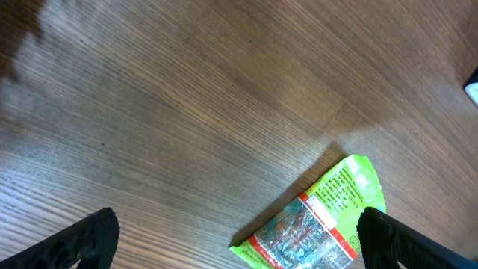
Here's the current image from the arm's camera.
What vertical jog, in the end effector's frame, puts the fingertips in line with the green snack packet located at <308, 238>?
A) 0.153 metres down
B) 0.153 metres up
A
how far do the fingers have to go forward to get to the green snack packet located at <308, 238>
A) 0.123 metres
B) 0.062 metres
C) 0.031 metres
A
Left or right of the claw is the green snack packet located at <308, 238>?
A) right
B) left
A
